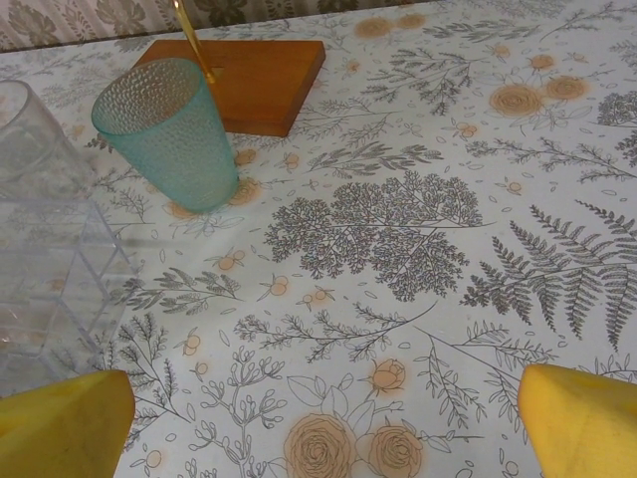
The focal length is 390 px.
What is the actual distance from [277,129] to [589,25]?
0.306 meters

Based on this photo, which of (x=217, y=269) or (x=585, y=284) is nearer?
(x=585, y=284)

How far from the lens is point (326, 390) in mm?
228

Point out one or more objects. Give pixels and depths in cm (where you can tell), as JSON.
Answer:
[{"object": "wooden block", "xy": [254, 80], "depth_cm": 37.6}, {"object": "clear plastic container", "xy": [40, 259]}, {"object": "teal cup", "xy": [170, 135], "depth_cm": 24.0}]

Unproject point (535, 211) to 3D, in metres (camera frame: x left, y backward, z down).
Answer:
(-0.148, -0.266, -0.019)

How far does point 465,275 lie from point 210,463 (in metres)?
0.190

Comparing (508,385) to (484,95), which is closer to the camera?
(508,385)

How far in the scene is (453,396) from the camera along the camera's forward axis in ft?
0.701

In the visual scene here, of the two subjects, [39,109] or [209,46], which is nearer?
[39,109]

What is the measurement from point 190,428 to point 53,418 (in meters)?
0.183

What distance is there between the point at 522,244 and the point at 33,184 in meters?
0.383

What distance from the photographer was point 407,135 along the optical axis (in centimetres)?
32.4

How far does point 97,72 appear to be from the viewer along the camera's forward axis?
0.476 meters

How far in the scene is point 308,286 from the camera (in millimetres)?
267

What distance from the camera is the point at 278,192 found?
31.7cm

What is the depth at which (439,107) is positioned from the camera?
1.099 feet

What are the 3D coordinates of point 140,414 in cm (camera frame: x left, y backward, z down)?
(11.2, -23.9, 10.9)

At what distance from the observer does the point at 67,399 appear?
74 mm
